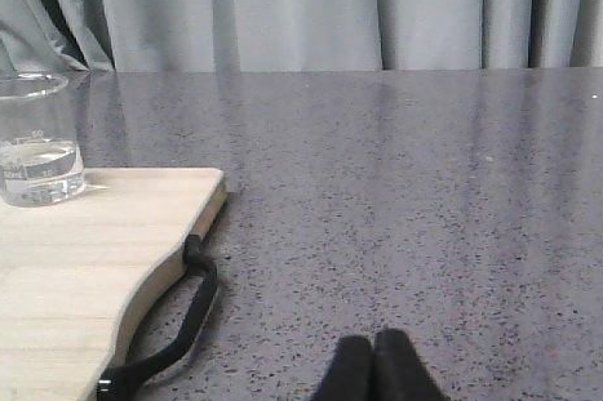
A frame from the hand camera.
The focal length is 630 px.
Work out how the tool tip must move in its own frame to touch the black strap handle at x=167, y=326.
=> 0.089 m to the left / 0.071 m down / 0.138 m forward
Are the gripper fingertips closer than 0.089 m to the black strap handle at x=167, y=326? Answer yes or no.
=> no
